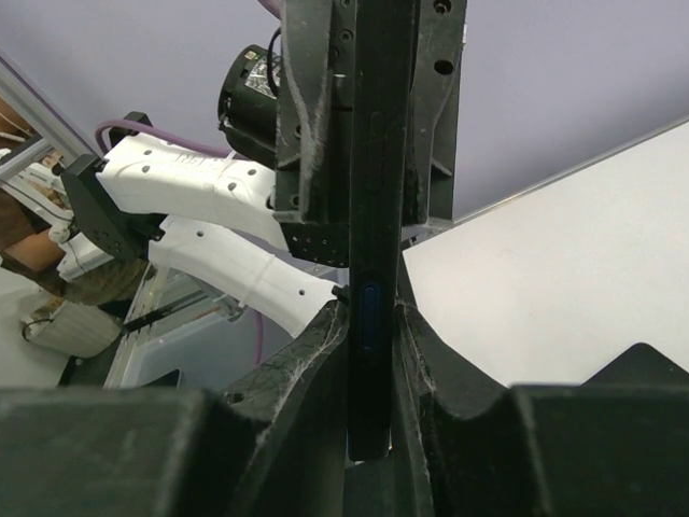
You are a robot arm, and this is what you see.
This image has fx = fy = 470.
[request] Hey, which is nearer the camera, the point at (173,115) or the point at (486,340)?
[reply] point at (486,340)
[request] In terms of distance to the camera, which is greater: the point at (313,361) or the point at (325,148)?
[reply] point at (325,148)
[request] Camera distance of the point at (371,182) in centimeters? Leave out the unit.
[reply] 10.8
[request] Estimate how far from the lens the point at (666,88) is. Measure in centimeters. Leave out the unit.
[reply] 67.0
